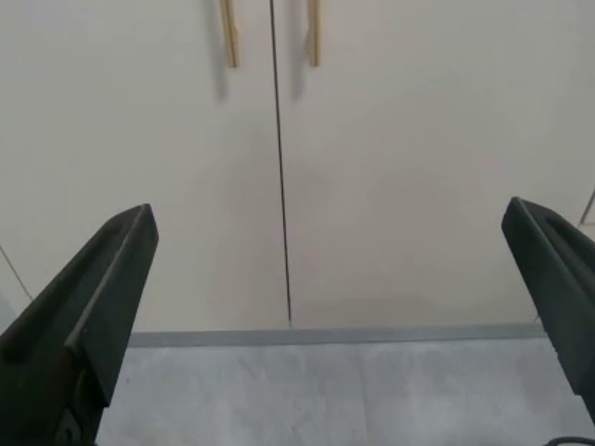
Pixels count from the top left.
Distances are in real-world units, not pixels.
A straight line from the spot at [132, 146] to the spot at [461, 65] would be 14.4in long.
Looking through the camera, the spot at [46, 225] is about 23.6in away.
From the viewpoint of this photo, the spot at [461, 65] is 19.2in away.
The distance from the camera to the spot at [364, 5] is 17.5in.
